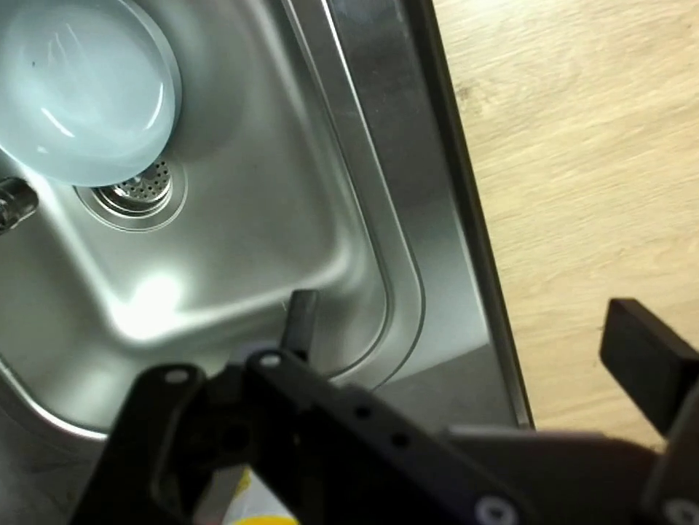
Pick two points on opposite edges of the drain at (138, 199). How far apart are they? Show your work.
Physical size: about 10.8 cm
Edge pixels: (94, 215), (186, 183)
Size in the image = sqrt((186 - 94)^2 + (215 - 183)^2) = 97 px
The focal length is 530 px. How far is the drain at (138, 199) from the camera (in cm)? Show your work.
Depth = focal length * physical size / size in the image = 530 * 10.8 / 97 = 59.0 cm
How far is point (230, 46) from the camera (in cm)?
49.9
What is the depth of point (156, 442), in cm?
9.0
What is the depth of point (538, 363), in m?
0.478
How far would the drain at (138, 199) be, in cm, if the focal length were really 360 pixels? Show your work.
Depth = focal length * physical size / size in the image = 360 * 10.8 / 97 = 40.1 cm
